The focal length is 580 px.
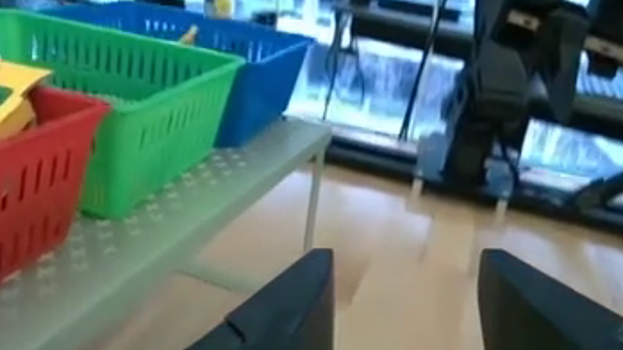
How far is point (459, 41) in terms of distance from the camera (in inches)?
42.94

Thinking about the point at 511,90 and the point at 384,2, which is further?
the point at 384,2

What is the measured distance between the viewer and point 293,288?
3.39 inches

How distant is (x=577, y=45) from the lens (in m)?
0.397

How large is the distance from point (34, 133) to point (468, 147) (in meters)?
0.593

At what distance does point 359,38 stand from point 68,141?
116.4 centimetres

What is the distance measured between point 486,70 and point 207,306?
41.5 cm

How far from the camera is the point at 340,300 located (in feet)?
1.603

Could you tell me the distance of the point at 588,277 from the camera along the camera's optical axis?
580mm

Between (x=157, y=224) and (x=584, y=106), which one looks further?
(x=584, y=106)

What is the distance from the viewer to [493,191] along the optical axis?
702 mm

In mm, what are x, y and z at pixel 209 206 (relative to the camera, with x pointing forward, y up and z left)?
(283, -15, 48)

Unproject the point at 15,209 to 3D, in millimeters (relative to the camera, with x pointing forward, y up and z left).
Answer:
(193, -11, 95)

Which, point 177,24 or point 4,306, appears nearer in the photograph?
point 4,306

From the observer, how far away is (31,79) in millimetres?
221

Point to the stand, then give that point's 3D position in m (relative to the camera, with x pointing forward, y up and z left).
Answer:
[186, 197], at (0.288, -0.011, 0.061)

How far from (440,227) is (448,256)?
60 mm

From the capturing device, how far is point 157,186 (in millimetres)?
285
